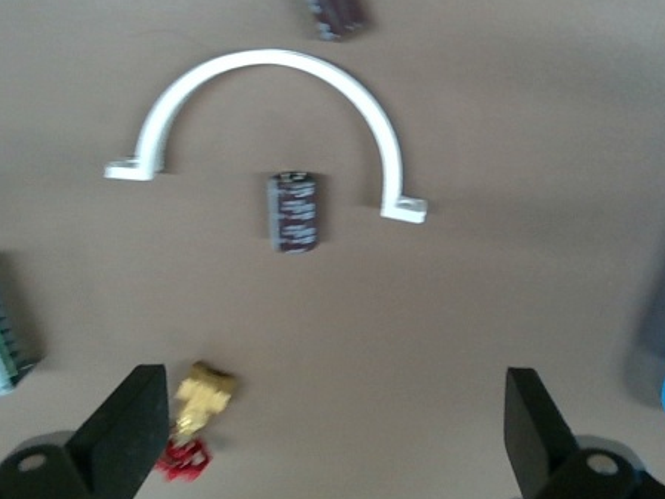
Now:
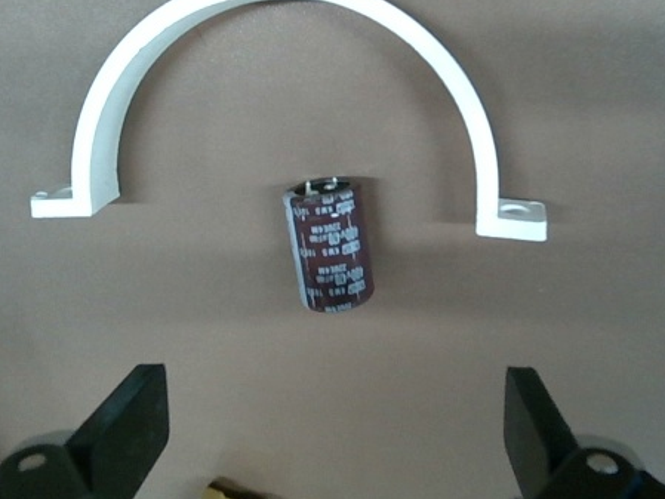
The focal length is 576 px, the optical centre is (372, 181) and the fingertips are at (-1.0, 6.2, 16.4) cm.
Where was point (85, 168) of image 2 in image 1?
[148, 149]
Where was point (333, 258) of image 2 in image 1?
[295, 220]
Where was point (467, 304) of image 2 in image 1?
[373, 257]
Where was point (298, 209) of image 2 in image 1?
[277, 189]
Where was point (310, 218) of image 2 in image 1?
[284, 196]
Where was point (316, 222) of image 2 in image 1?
[287, 199]
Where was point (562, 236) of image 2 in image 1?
[433, 221]
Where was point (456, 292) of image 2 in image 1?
[368, 249]
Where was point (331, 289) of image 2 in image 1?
[291, 239]
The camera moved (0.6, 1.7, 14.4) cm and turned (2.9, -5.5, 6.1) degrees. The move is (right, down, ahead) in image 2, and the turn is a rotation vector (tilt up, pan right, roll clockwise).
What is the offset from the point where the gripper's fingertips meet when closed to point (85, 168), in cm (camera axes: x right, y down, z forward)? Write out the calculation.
In image 1: (148, 149)
Lens distortion: small
Without the rotation = (148, 149) rotated by (-2.9, 5.5, -6.1) degrees = (209, 199)
Shift in x = 209 - 85 = 124 px
Pixels from centre = 209 - 372 = -163 px
Depth = (focal length * move right - pixels from centre * move ahead) / shift = (576 * 0.6 - (-163) * 14.4) / 124 = (345.6 - (-2347.2)) / 124 = 2692.8 / 124 = 21.7 cm
Right of the camera = (x - centre x) * depth / focal length = (85 - 372) * 21.7 / 576 = -10.8 cm
Down from the camera = (y - centre y) * depth / focal length = (168 - 181) * 21.7 / 576 = -0.5 cm
Offset = (right, down, depth) - fingertips = (-10.8, -0.5, 21.7) - (-1.0, 6.2, 16.4) = (-9.8, -6.7, 5.3) cm
If I closed now, would that point be between the fingertips? no
